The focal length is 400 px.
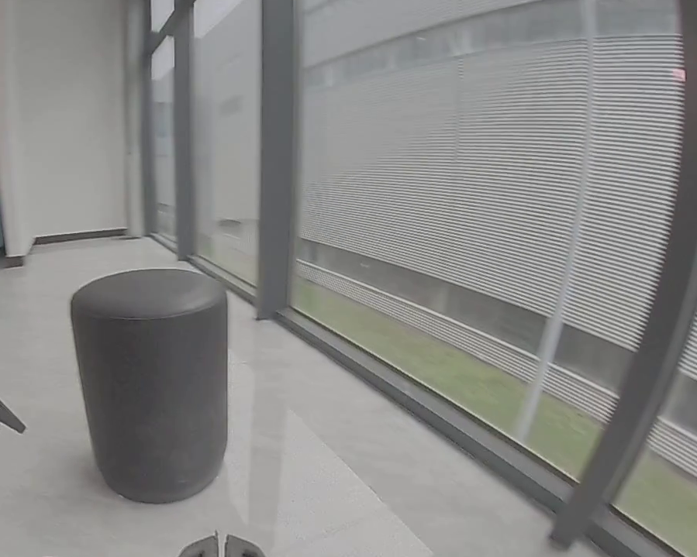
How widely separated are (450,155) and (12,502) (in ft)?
4.690

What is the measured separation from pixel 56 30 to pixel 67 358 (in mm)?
3796

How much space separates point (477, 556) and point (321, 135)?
1.493 m

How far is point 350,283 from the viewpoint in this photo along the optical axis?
5.217 feet

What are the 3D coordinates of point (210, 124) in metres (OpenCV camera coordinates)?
(-0.882, -1.075, 2.571)

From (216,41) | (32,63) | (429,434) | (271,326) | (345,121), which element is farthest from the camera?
(32,63)

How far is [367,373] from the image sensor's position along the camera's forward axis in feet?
4.438

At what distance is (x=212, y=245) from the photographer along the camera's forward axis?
2.770 meters

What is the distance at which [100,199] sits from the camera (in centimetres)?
368.2

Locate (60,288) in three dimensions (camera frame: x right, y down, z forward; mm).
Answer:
(-1723, 23, 2023)

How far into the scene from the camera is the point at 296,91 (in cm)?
170.2

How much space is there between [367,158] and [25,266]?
285.1 cm

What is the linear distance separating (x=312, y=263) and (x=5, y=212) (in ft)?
9.193

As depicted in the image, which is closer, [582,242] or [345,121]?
[582,242]

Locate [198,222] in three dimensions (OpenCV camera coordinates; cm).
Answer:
(-113.9, -45.5, 297.2)

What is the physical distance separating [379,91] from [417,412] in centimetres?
102.2

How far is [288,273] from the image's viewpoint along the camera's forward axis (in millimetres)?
1881

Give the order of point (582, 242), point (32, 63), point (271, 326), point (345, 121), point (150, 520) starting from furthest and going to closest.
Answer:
point (32, 63)
point (271, 326)
point (345, 121)
point (582, 242)
point (150, 520)

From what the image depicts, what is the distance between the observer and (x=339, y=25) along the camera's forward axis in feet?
4.674

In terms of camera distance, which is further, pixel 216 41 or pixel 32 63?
pixel 32 63

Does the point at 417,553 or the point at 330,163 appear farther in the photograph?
the point at 330,163

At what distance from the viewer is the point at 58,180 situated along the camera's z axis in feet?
10.897

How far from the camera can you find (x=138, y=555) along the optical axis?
0.566 metres
